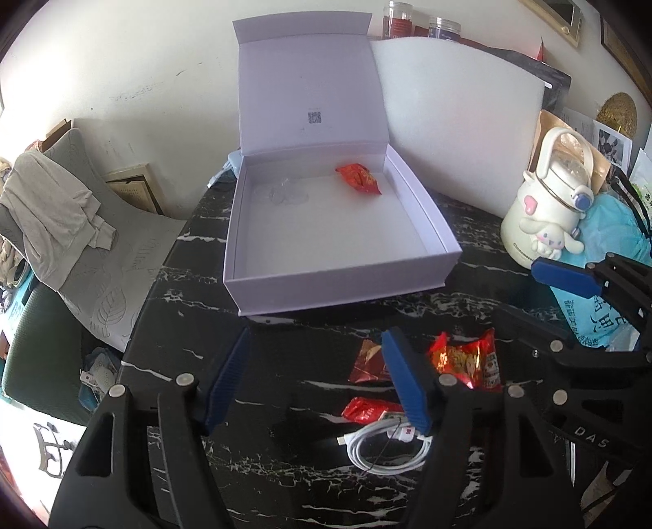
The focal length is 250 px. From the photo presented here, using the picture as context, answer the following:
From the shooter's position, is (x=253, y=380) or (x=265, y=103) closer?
(x=253, y=380)

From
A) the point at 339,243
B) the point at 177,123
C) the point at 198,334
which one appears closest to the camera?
the point at 198,334

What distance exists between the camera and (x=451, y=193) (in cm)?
33.6

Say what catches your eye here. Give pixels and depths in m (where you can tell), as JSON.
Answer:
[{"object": "white foam board", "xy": [457, 114], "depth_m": 0.266}, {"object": "coiled white cable", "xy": [387, 446]}, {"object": "white box", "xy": [338, 289], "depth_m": 0.226}, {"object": "blue bag", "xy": [620, 228]}, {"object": "white cartoon water bottle", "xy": [546, 204]}]

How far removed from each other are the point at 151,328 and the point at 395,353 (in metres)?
0.258

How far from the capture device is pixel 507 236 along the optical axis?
0.869 feet

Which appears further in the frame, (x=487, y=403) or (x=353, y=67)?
(x=353, y=67)

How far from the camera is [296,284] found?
0.210 metres

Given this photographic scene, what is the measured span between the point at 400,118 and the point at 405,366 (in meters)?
0.357

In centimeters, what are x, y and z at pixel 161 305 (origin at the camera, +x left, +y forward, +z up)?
(18.1, 24.7, -5.1)

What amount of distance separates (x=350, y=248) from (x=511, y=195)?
0.876 feet

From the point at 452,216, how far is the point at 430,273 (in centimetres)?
15.0

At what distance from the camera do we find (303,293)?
0.223m

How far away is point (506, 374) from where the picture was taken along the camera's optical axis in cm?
18.4

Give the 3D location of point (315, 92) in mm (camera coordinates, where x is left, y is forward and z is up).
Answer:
(3, 315, 255)

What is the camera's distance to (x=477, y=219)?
322 millimetres

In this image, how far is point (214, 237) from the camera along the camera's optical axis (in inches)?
12.16

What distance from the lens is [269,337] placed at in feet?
0.744
